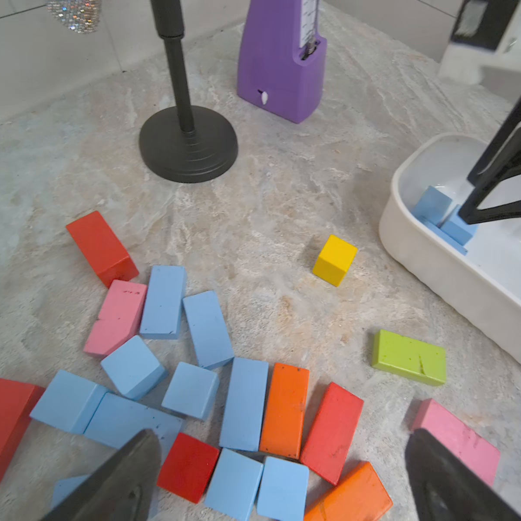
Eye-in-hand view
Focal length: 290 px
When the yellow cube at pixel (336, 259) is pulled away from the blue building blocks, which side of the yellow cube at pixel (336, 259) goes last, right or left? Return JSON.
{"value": "left"}

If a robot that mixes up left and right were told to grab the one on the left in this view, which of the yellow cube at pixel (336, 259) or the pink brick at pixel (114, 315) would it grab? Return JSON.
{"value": "the yellow cube"}

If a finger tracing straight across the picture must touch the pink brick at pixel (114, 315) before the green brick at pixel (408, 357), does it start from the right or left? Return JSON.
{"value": "left"}

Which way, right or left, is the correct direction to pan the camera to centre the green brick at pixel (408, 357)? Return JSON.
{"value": "right"}

